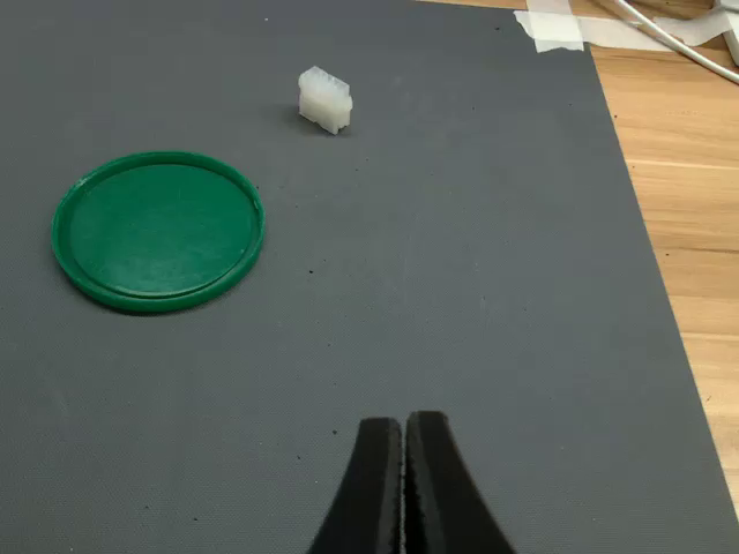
[INFO] the green lid_width: 85 mm
[INFO] depth to the green lid: 301 mm
[INFO] the white terminal observed depth: 344 mm
[INFO] grip width for the white terminal: 30 mm
